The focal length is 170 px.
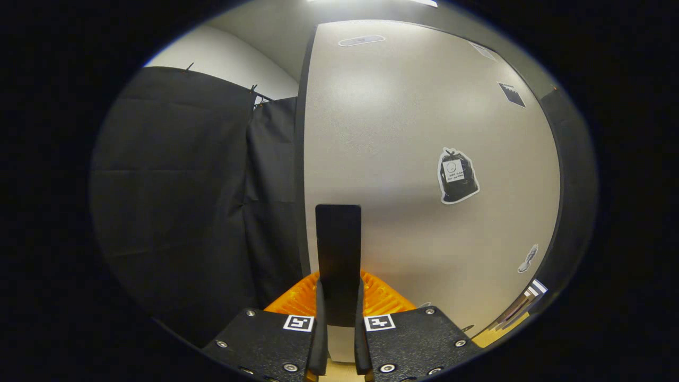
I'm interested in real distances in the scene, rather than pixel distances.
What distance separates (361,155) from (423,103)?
0.270ft

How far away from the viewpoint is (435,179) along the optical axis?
0.403 ft

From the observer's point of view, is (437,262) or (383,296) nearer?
(383,296)

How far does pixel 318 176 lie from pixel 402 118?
92mm

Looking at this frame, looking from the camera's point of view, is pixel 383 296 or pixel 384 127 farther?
pixel 384 127

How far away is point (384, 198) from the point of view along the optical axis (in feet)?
0.435

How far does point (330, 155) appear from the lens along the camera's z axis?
0.138 m

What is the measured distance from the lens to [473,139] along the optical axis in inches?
4.42

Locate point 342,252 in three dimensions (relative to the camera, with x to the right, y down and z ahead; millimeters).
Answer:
(1, 43, 108)

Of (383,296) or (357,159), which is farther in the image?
(357,159)

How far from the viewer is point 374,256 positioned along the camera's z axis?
0.135 metres

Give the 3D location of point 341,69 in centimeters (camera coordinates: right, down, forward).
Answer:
(0.1, -14.6, 12.9)

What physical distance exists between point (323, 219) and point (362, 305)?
6.9 centimetres

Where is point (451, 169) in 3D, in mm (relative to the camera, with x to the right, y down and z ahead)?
(93, -24, 119)

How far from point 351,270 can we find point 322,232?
3.8 cm

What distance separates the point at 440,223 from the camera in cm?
12.4

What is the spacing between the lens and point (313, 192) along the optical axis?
0.463ft

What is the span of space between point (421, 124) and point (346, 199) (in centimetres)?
9.9

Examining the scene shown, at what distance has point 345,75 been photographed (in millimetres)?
129

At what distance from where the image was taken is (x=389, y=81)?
0.122m

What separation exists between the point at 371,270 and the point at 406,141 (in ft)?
0.426
